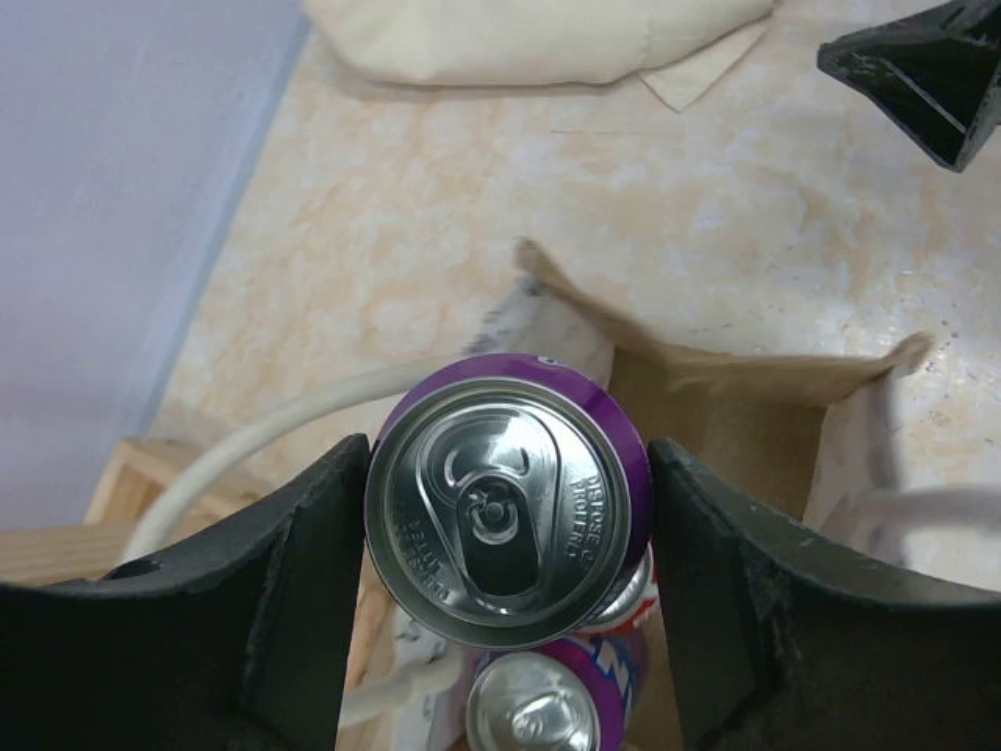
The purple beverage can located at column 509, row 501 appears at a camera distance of 11.9 centimetres.
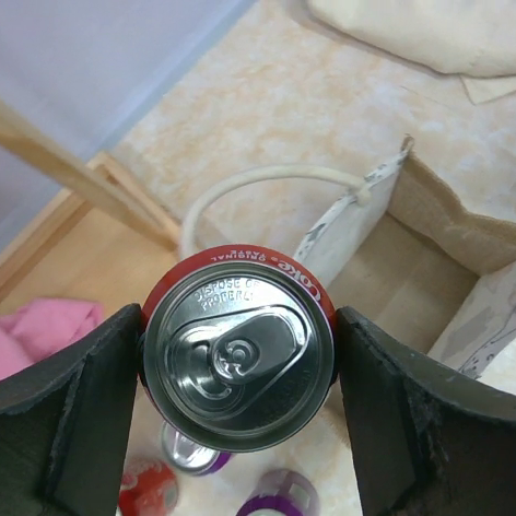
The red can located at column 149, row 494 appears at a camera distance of 38.2 centimetres.
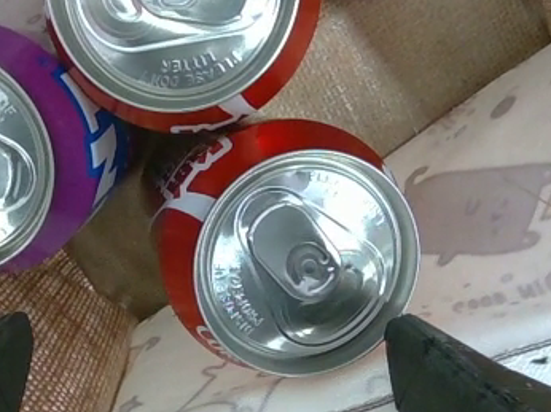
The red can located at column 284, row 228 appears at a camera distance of 13.9 centimetres.
